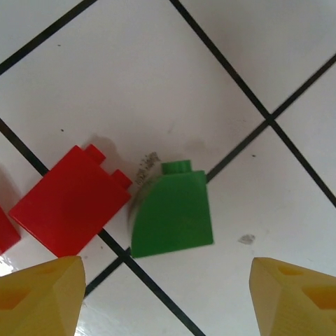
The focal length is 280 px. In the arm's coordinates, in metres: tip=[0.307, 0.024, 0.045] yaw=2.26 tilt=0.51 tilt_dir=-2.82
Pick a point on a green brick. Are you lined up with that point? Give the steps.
Green brick: at (171, 214)
Going straight down, the gripper lands at: (161, 260)
Offset right in the picture ≈ 0.003 m
Offset up in the picture ≈ 0.018 m
Picture right, in the arm's axes = (cos(yaw), sin(yaw)) = (cos(2.26), sin(2.26)) = (-0.636, 0.772)
Picture up, in the arm's axes = (-sin(yaw), cos(yaw)) = (-0.772, -0.636)
Move = offset right × picture right + offset up × picture up = 0.003 × (-0.636, 0.772) + 0.018 × (-0.772, -0.636) = (-0.016, -0.009) m
Target = tip + move = (0.307, 0.024) + (-0.016, -0.009) = (0.291, 0.015) m
Distance to move = √((-0.016)² + (-0.009)²) = 0.018 m
Lined up (within 0.02 m)? 0.018 < 0.02, so yes
